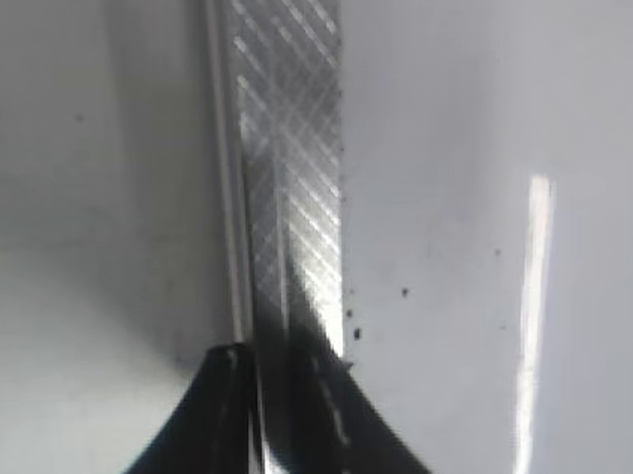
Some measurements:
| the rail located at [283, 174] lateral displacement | right by 0.1 inches |
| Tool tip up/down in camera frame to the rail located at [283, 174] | up |
